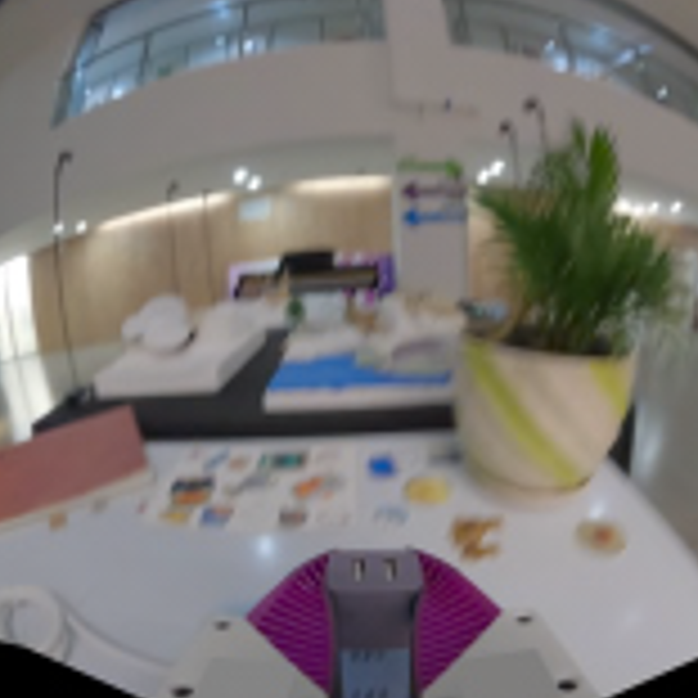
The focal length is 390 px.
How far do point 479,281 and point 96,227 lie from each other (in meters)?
5.543

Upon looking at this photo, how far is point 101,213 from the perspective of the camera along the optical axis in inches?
169.73

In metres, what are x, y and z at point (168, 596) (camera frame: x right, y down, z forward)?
(-0.142, 0.181, 0.232)

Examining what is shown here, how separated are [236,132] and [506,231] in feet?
11.933

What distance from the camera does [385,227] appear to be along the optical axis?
16.554 ft

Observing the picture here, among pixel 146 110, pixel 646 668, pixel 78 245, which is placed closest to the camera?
pixel 646 668

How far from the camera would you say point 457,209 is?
329.1 cm

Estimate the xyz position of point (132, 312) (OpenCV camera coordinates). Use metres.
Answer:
(-3.265, -0.644, 5.306)

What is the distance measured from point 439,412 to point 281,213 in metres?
4.996

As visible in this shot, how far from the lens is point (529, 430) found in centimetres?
27.9

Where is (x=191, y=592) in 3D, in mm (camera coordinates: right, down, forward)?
(-125, 178, 239)

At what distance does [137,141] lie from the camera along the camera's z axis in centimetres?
310.6

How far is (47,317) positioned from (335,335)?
22.025 feet

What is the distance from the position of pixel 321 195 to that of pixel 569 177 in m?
5.082

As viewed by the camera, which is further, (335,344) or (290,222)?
(290,222)

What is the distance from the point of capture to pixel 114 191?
361.7 cm

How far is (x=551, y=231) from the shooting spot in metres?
0.275

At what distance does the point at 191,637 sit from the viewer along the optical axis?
0.195m

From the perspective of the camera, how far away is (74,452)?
44.0cm

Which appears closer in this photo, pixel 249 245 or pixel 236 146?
pixel 236 146

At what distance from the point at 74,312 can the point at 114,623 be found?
22.185 ft

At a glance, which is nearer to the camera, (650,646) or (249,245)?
(650,646)

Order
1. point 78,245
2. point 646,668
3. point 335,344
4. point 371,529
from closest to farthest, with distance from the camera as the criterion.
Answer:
point 646,668, point 371,529, point 335,344, point 78,245
